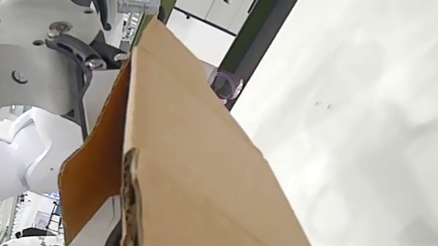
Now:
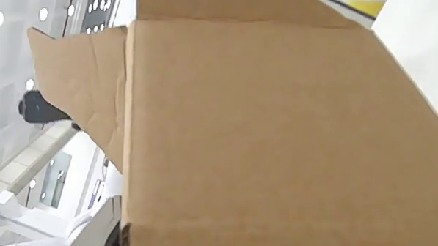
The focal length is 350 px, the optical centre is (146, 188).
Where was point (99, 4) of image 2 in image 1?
out of view
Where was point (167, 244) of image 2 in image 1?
moved
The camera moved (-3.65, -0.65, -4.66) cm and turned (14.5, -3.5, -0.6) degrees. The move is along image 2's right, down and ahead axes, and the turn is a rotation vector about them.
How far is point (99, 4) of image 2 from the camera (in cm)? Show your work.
Same point in image 1: out of view, so can't triangulate
Depth ≈ 626.2 cm
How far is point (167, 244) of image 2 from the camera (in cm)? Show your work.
Same point in image 1: it moved, so can't triangulate
Depth ≈ 6.4 cm
